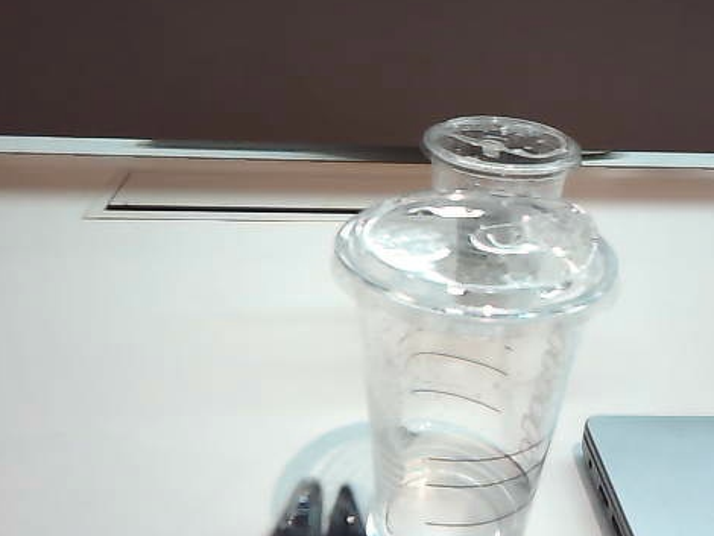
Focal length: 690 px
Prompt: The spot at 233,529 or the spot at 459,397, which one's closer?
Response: spot at 459,397

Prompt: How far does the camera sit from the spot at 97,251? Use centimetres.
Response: 53.9

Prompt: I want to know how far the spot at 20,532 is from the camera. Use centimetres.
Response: 30.8

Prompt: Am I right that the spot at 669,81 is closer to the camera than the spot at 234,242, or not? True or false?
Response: False

